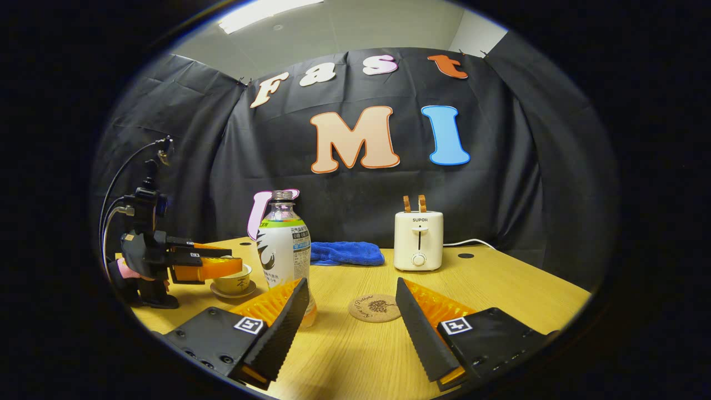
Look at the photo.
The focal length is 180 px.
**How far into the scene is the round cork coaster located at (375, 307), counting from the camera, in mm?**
268

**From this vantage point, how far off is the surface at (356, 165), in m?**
0.762

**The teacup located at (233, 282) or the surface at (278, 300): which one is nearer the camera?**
surface at (278, 300)

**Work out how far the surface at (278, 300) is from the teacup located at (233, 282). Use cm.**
25.2

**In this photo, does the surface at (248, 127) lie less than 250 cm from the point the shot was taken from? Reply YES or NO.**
YES.

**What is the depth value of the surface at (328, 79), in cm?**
79.6

